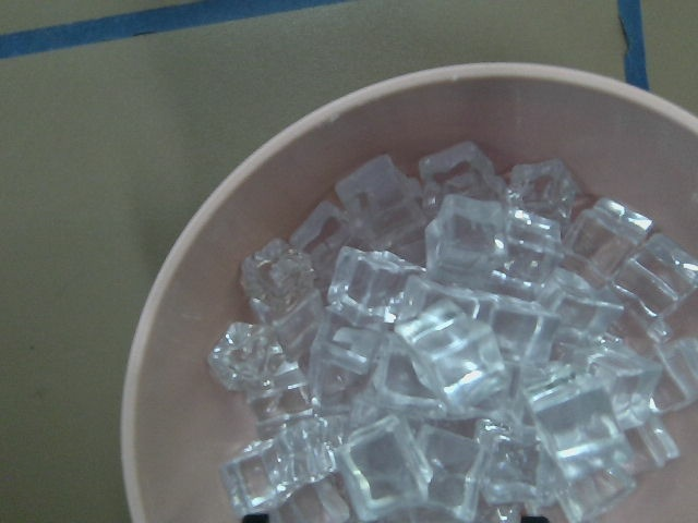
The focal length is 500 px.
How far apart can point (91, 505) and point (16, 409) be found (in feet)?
0.19

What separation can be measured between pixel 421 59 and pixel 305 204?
0.309 ft

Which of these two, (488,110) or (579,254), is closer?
(488,110)

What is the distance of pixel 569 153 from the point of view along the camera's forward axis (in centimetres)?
16.8

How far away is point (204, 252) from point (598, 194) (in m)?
0.14

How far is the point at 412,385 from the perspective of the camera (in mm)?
175

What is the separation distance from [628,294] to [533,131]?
0.07 meters

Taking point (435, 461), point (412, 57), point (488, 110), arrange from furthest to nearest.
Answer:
point (412, 57), point (435, 461), point (488, 110)

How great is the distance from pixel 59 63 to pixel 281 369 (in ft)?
0.55

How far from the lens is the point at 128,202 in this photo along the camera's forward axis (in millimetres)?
226

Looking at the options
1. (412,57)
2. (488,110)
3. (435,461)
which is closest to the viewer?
(488,110)

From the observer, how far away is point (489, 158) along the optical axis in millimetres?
179

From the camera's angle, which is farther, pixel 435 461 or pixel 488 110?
pixel 435 461

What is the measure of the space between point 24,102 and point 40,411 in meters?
0.14

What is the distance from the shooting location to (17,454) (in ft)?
0.77

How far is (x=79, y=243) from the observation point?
22.7cm

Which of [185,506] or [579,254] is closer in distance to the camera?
[185,506]

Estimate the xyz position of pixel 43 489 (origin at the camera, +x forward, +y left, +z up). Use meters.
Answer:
(0.237, 0.145, -0.109)

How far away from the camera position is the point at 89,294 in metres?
0.23

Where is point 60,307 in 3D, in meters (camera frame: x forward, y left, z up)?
(0.230, 0.132, -0.022)

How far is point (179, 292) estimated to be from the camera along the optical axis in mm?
141

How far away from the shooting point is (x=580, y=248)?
0.580 ft

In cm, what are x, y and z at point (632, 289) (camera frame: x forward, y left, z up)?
(17.7, -9.9, -1.0)
